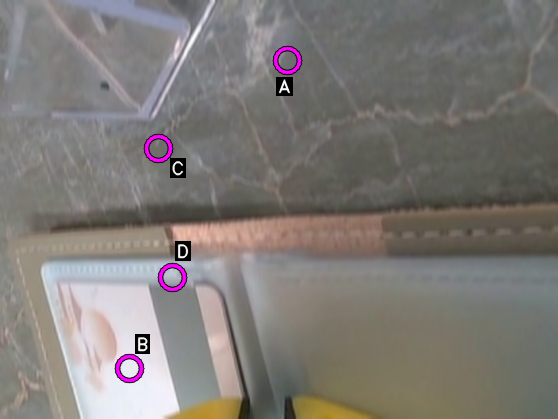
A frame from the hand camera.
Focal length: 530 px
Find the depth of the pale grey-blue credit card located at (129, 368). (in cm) 11.2 centimeters.
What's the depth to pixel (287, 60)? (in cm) 8.1 centimeters.
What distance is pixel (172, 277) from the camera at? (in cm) 9.8 centimeters.
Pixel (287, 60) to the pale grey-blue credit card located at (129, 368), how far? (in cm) 7.3 centimeters.
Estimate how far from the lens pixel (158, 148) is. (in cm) 10.1 centimeters.
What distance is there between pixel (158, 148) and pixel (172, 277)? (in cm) 2.5 centimeters.
